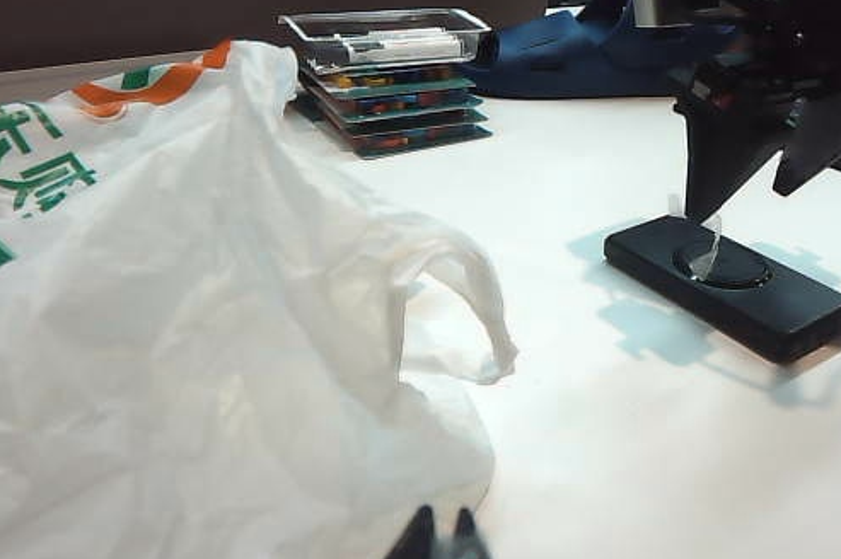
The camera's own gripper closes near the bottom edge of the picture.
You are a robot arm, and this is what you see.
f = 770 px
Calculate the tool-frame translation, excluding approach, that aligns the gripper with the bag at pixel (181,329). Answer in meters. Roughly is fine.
left 0.10 meters / down 0.07 meters
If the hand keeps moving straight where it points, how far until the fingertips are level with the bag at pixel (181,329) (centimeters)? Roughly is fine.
~14 centimeters
